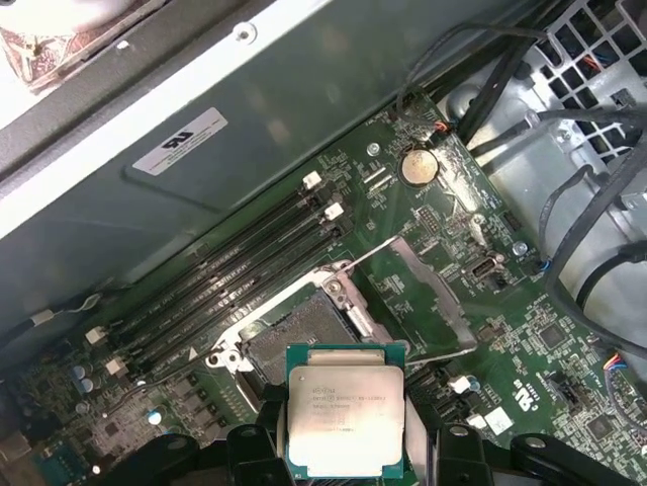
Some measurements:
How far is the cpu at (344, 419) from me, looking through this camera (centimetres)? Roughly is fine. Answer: 14
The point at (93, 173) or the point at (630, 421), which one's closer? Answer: point at (93, 173)
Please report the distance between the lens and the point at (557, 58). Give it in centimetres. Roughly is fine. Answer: 22
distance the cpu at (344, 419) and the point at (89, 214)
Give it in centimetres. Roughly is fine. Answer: 11
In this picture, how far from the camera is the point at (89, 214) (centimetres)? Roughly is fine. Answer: 13
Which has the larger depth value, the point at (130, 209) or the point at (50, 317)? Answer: point at (50, 317)
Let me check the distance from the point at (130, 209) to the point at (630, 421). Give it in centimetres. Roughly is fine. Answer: 28
